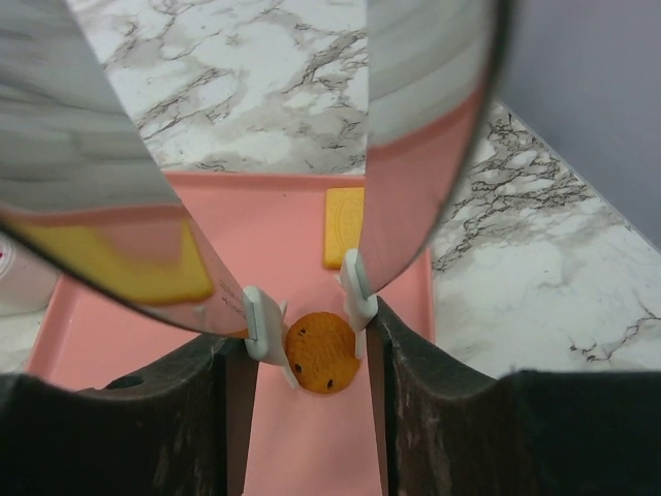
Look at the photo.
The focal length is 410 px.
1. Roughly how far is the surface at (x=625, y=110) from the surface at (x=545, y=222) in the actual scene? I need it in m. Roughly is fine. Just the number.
0.09
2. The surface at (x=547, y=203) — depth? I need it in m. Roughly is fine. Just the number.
0.27
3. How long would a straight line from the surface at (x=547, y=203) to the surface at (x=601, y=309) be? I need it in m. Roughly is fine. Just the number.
0.08
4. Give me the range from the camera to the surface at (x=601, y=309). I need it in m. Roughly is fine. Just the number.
0.24
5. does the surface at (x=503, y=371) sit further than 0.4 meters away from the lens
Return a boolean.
false
